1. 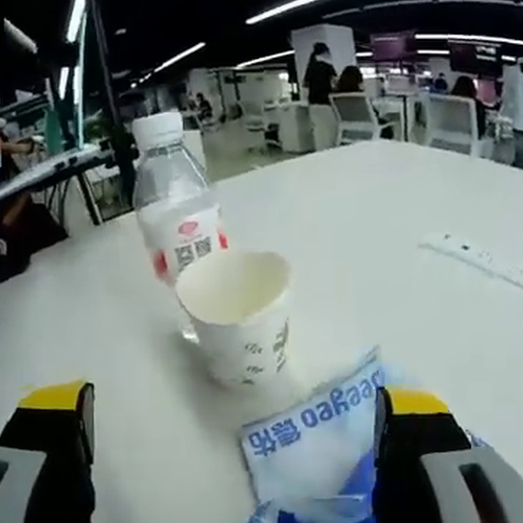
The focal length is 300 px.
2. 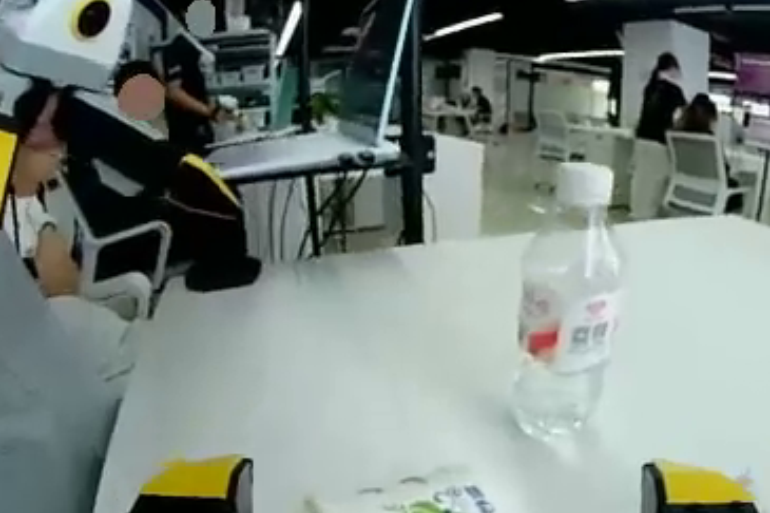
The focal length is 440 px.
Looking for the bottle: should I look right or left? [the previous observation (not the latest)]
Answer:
left
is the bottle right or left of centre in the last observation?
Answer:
right
